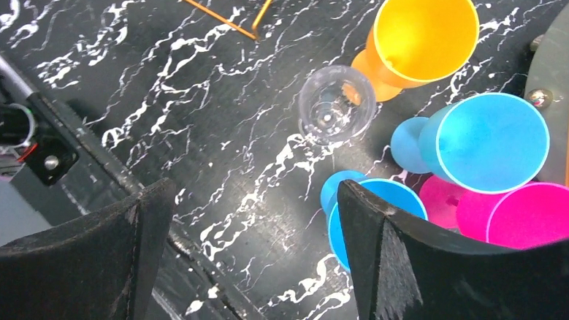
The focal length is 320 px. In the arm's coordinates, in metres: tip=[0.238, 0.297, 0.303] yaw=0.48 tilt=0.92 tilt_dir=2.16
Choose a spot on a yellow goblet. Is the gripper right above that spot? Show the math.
Yellow goblet: pixel (425, 31)
Going straight down, the gripper lands at: (292, 169)
Error right in the picture ≈ 0.141 m
Error up in the picture ≈ 0.139 m
Picture right, in the arm's axes = (cos(yaw), sin(yaw)) = (cos(0.48), sin(0.48)) = (0.887, 0.462)
Picture up, in the arm's axes = (-sin(yaw), cos(yaw)) = (-0.462, 0.887)
Move = error right * picture right + error up * picture up = 0.141 * (0.887, 0.462) + 0.139 * (-0.462, 0.887) = (0.061, 0.188) m
Goal = tip + move = (0.238, 0.297) + (0.061, 0.188) = (0.299, 0.485) m
Length of the move = sqrt(0.061^2 + 0.188^2) = 0.198 m
Lined up (within 0.02 m)? 0.198 >= 0.02, so no
